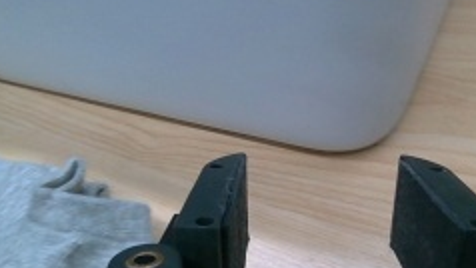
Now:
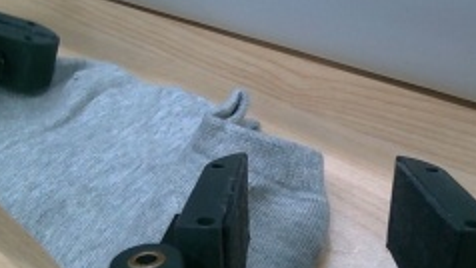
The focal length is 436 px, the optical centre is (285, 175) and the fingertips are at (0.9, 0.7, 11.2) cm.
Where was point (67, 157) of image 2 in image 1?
out of view
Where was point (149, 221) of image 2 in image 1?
out of view
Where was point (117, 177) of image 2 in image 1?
out of view
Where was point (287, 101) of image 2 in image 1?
[137, 160]
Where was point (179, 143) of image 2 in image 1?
[23, 214]
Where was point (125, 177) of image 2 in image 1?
out of view
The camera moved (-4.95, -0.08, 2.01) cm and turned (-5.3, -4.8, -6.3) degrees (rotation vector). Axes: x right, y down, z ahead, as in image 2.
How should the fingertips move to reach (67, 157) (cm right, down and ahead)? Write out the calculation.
Same point in image 1: out of view, so can't triangulate
Estimated depth ≈ 16.3 cm
Right of the camera = (x − centre x) × depth ÷ focal length = (67 − 285) × 16.3 ÷ 436 = -8.2 cm
Down from the camera = (y − centre y) × depth ÷ focal length = (157 − 175) × 16.3 ÷ 436 = -0.7 cm
Offset = (right, down, depth) − fingertips = (-8.2, -0.7, 16.3) − (0.9, 0.7, 11.2) = (-9.1, -1.4, 5.1) cm
Between the fingers? no
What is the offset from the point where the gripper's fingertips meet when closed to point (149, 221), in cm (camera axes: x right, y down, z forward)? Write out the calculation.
Same point in image 1: out of view, so can't triangulate
Estimated depth ≈ 12.9 cm
Right of the camera = (x − centre x) × depth ÷ focal length = (149 − 285) × 12.9 ÷ 436 = -4.0 cm
Down from the camera = (y − centre y) × depth ÷ focal length = (221 − 175) × 12.9 ÷ 436 = 1.4 cm
Offset = (right, down, depth) − fingertips = (-4.0, 1.4, 12.9) − (0.9, 0.7, 11.2) = (-4.9, 0.7, 1.7) cm
Between the fingers? maybe
